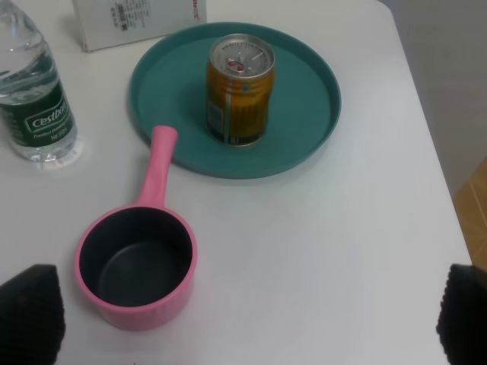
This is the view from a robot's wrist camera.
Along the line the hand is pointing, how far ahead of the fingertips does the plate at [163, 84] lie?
0.419 metres
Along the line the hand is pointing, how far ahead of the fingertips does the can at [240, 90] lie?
0.310 metres
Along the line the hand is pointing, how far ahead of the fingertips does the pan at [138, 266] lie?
0.229 metres
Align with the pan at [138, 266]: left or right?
left
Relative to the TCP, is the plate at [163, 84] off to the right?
no
